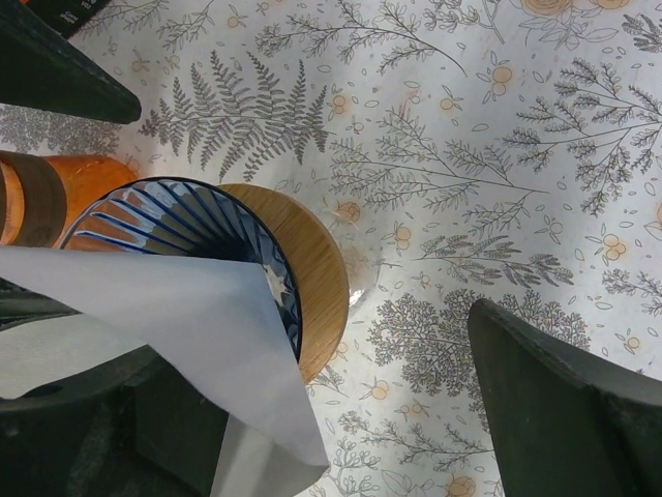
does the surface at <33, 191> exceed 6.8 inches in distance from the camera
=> yep
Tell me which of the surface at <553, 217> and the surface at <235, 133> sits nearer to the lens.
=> the surface at <553, 217>
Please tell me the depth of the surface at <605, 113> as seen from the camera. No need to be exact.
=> about 11 inches
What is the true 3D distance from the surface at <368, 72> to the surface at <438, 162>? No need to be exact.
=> about 3 inches
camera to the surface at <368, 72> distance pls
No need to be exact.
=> about 13 inches
